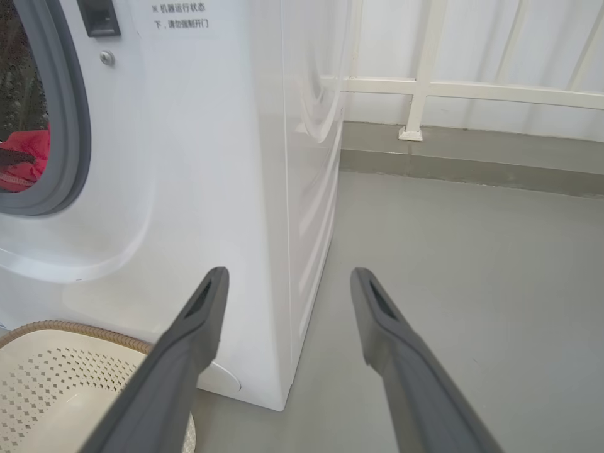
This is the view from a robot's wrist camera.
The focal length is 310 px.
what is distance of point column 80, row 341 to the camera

14.6in

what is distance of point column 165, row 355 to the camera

2.5in

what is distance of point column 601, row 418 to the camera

16.7in

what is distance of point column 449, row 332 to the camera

21.1in

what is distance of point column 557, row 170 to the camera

33.8in

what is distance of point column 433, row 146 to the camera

37.5in

